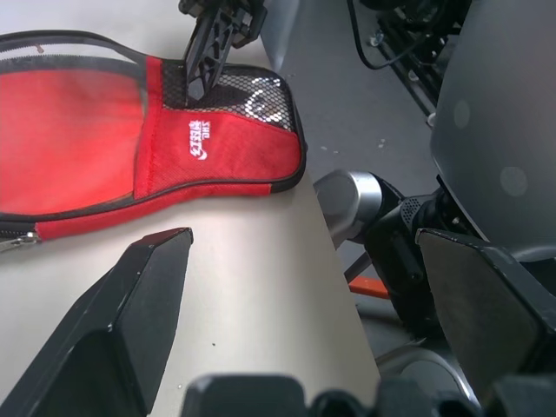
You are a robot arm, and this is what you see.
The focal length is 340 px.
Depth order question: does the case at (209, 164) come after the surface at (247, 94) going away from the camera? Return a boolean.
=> false
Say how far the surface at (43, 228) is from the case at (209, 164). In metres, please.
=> 0.114 metres
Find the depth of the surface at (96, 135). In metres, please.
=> 0.257 metres
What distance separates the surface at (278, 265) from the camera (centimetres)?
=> 24.2 centimetres
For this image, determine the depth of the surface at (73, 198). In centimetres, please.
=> 22.3 centimetres
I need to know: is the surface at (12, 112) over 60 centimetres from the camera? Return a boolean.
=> false
